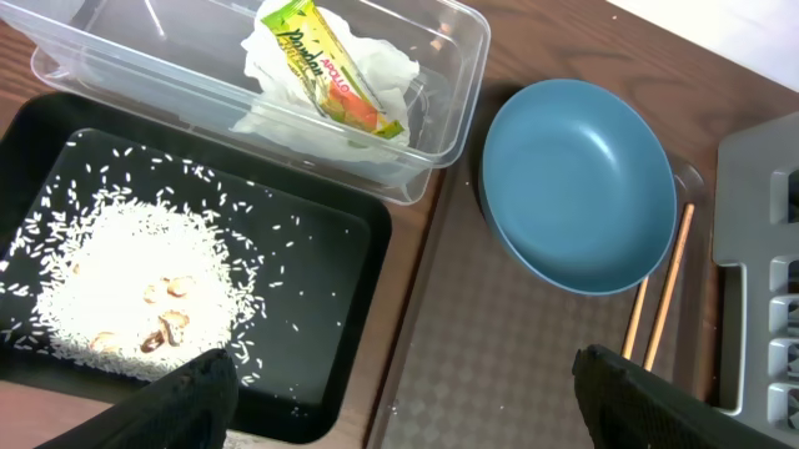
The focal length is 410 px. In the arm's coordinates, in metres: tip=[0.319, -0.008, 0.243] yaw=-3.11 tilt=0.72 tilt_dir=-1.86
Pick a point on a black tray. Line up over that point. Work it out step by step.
Black tray: pixel (290, 404)
Going straight down, the gripper lands at: (319, 331)
Error right in the picture ≈ -0.019 m
Error up in the picture ≈ -0.056 m
Picture right, in the arm's axes = (cos(yaw), sin(yaw)) = (cos(-3.11), sin(-3.11)) = (-1.000, -0.032)
Picture up, in the arm's axes = (-sin(yaw), cos(yaw)) = (0.032, -1.000)
Move = error right × picture right + error up × picture up = -0.019 × (-1.000, -0.032) + (-0.056) × (0.032, -1.000) = (0.017, 0.057) m
New position = tip + move = (0.319, -0.008) + (0.017, 0.057) = (0.336, 0.049) m
Distance to move = √(0.017² + 0.057²) = 0.059 m
Already lined up (within 0.02 m)? 0.059 ≥ 0.02, so no
